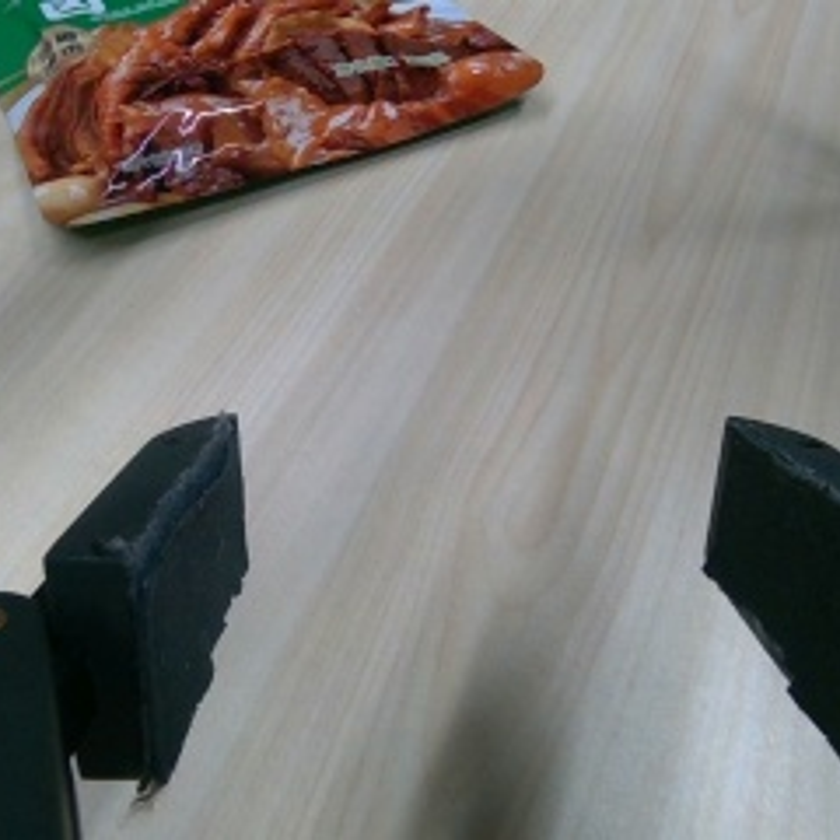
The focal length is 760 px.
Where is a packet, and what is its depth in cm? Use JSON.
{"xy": [180, 99], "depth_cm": 23.2}
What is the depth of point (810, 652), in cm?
8.2
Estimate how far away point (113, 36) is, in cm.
25.4
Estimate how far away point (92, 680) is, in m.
0.07
